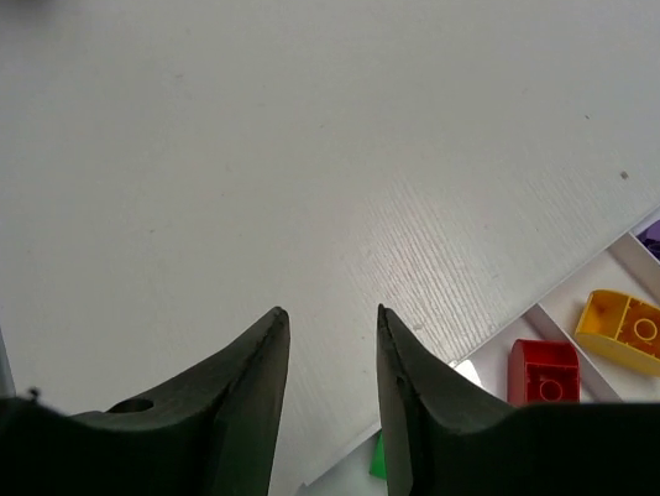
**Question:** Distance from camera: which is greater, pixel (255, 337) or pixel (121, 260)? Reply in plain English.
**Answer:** The more distant is pixel (121, 260).

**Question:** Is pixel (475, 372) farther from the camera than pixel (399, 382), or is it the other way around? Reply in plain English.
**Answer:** That would be pixel (475, 372).

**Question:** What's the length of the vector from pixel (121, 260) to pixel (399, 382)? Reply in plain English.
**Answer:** I'd say 13.5in.

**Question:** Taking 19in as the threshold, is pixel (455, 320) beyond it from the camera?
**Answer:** No.

